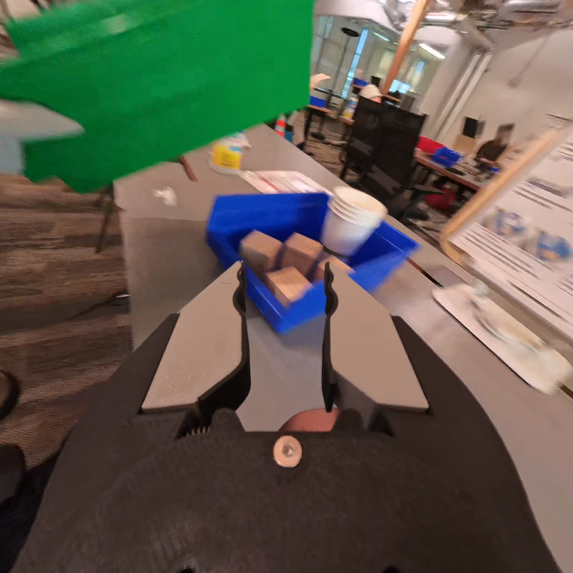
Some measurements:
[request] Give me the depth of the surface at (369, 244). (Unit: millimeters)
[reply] Around 481 millimeters
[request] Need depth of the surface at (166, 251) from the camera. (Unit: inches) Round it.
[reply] Around 15 inches
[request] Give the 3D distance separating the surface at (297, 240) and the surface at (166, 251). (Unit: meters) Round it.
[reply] Around 0.22 meters
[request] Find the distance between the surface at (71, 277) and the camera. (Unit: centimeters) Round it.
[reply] Around 121 centimeters
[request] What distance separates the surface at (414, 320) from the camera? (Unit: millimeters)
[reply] Around 428 millimeters
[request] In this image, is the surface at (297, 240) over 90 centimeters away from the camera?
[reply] No
